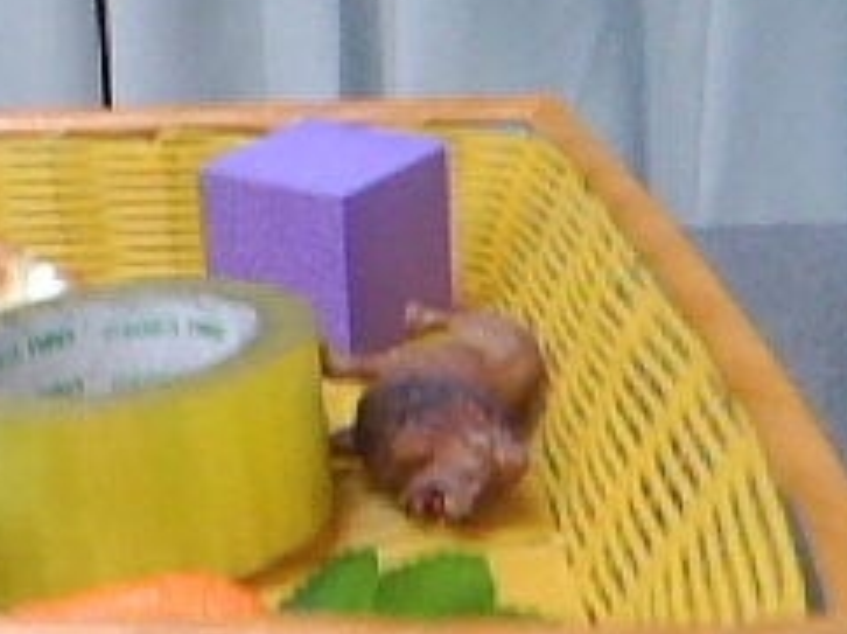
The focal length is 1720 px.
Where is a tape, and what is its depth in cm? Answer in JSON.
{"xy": [127, 429], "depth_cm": 39.2}
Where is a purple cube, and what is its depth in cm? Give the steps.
Position in the image: (330, 211)
Endpoints: (208, 244), (449, 229)
Size in the image = √((449 - 208)² + (244 - 229)²) = 241 px
Real size ≈ 8.0 cm
Distance from the camera = focal length · real size / size in the image = 1720 · 8.0 / 241 = 57.1 cm
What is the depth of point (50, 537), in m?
0.401
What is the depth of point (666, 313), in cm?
42.7
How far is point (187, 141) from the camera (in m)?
0.619
